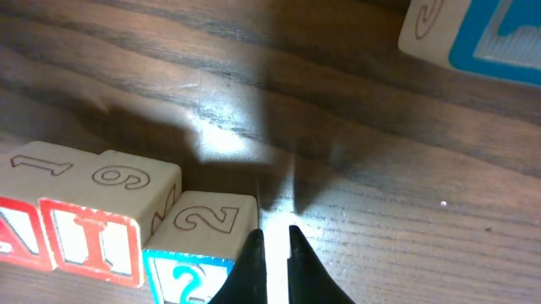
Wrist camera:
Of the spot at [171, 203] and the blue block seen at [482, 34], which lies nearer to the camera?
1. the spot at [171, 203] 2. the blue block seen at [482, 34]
2.

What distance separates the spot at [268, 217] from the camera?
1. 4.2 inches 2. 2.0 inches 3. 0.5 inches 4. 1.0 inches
1.

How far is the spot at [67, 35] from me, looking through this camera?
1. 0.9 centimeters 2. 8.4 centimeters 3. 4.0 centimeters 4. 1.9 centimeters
2.

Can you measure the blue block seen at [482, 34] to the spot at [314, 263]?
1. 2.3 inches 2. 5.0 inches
1.

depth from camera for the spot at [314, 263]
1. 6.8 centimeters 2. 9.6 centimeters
1.

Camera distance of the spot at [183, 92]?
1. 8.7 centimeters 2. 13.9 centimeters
1.

